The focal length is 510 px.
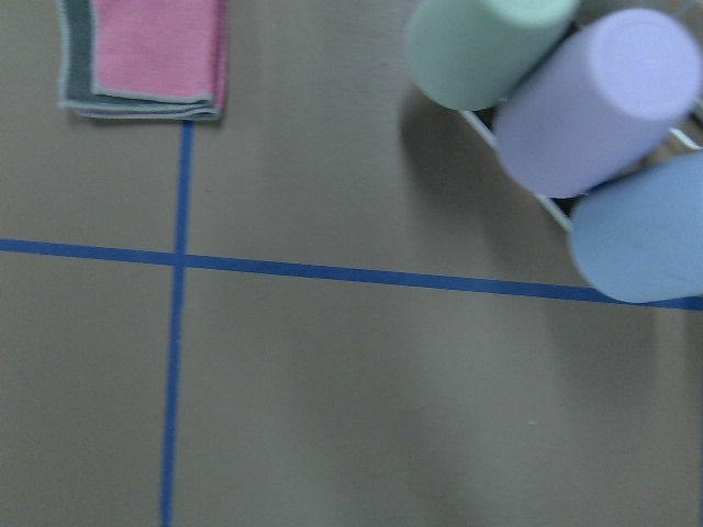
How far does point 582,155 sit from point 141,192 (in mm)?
326

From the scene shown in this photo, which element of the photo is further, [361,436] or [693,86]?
[361,436]

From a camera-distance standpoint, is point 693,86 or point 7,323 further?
point 7,323

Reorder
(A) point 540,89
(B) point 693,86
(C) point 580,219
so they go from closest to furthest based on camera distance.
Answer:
(B) point 693,86 → (A) point 540,89 → (C) point 580,219

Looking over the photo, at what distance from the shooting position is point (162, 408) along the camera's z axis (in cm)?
40.4

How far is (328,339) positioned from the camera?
392 millimetres

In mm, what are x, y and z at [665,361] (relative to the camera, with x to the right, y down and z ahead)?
(228, 73, 367)

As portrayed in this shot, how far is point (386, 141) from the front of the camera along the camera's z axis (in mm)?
392

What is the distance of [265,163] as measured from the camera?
40.1cm

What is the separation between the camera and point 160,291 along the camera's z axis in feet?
1.334

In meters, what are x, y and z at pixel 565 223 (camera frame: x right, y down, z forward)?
(0.156, -0.028, 0.371)

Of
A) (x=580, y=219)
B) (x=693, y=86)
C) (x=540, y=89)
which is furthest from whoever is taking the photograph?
(x=580, y=219)

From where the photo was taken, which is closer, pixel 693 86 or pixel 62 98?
pixel 693 86

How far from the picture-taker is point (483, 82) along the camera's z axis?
11.22 inches

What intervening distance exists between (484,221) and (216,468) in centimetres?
28.3

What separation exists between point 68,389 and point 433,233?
1.050ft

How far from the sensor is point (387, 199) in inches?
15.37

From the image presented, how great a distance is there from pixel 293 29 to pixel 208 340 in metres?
0.256

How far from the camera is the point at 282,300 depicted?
396 millimetres

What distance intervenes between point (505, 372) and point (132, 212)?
319 mm

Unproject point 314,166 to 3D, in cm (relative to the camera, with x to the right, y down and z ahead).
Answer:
(-2.9, -7.5, 39.7)

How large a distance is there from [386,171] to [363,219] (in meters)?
0.040

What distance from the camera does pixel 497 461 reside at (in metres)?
0.377
